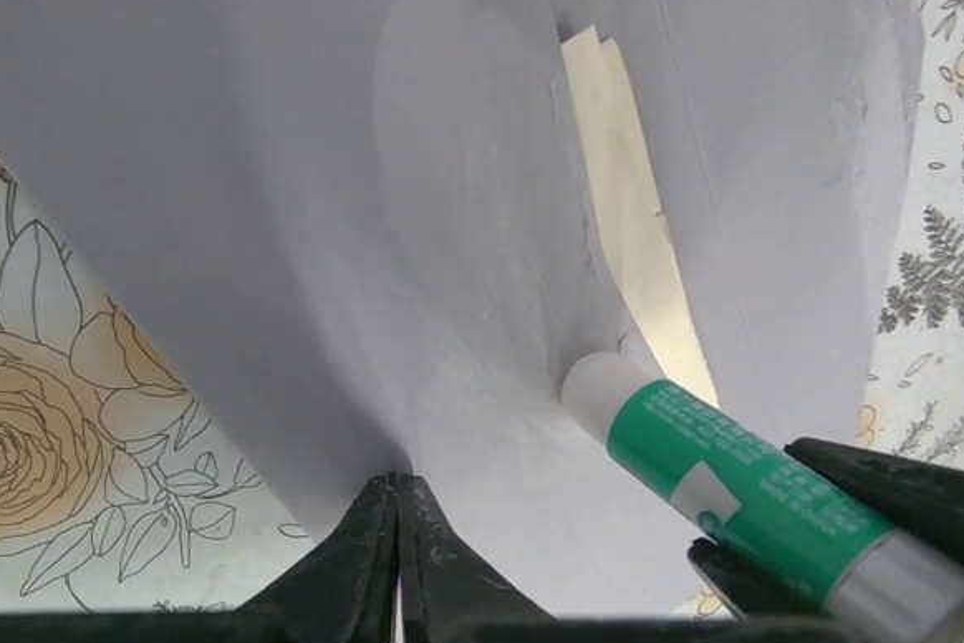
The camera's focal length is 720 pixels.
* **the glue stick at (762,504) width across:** 17 millimetres
